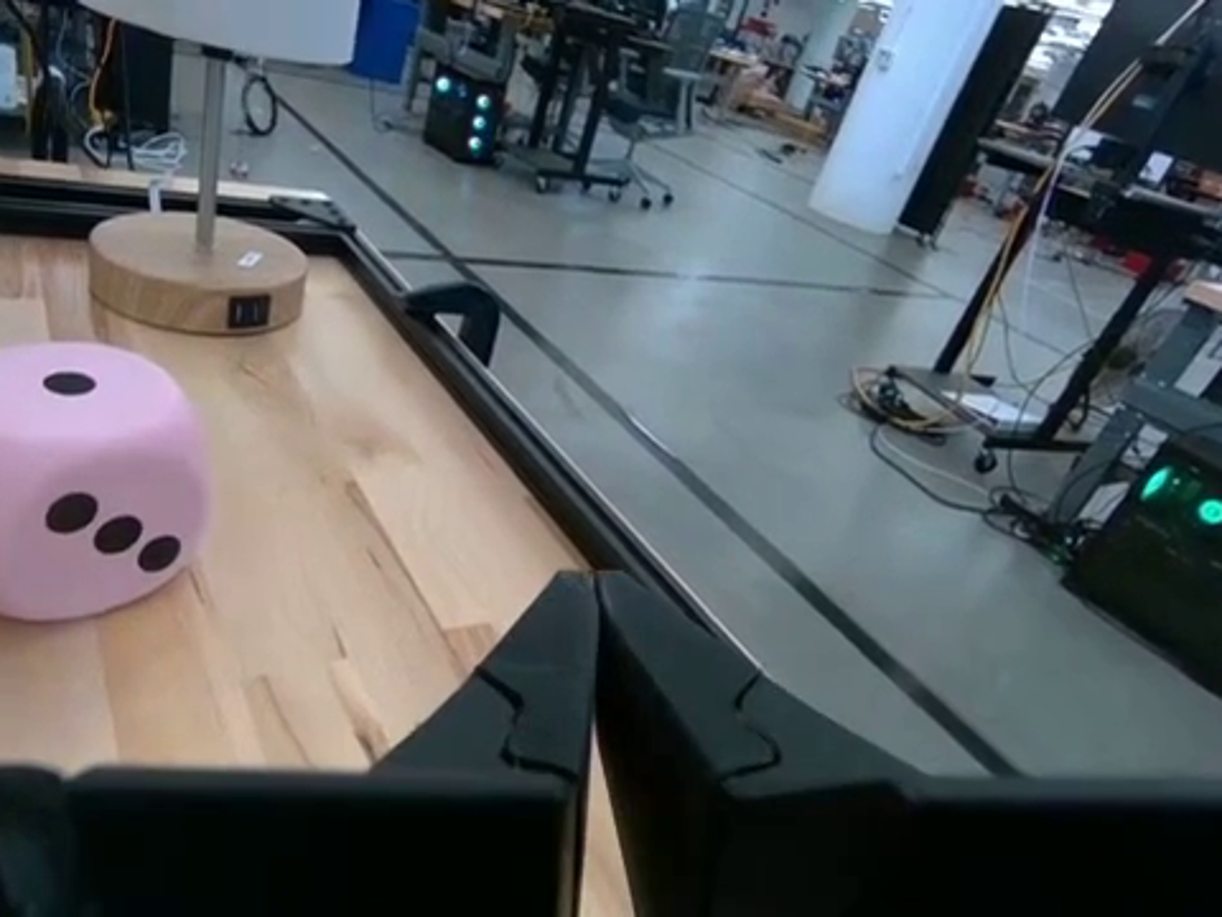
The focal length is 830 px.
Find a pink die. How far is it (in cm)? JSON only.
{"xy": [62, 480], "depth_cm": 27.0}
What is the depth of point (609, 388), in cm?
274.7
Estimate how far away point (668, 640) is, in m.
0.082
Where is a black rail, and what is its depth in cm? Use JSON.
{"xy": [520, 444], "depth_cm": 48.2}
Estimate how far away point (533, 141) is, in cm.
500.6
